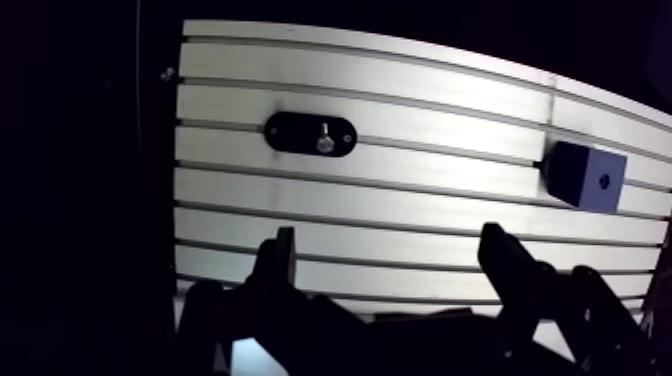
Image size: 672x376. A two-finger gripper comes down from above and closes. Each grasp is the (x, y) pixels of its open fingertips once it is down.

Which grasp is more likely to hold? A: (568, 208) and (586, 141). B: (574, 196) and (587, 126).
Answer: A

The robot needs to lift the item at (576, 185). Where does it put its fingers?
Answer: [[578, 210], [591, 141]]

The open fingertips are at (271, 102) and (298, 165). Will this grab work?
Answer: Yes

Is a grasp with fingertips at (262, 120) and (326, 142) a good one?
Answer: No

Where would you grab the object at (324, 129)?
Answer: [[284, 168], [305, 93]]

